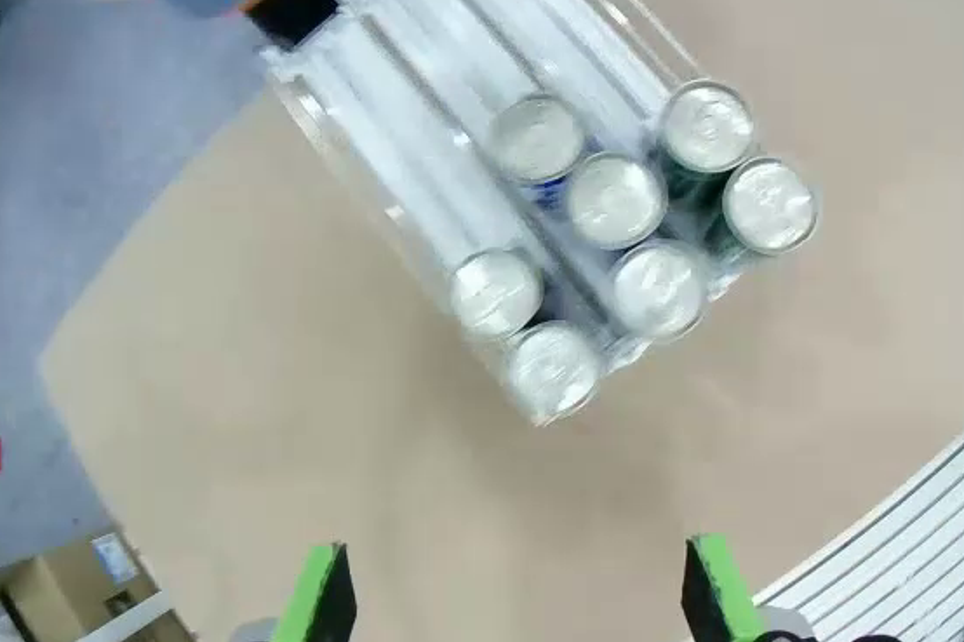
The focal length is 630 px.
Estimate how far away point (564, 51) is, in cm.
44.3
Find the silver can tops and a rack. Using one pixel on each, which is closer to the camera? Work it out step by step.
Silver can tops: pixel (615, 197), depth: about 31.4 cm
Rack: pixel (418, 117), depth: about 46.5 cm
Comparison: 31.4 < 46.5
Answer: silver can tops
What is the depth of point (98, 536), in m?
1.465
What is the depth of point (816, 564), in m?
0.578
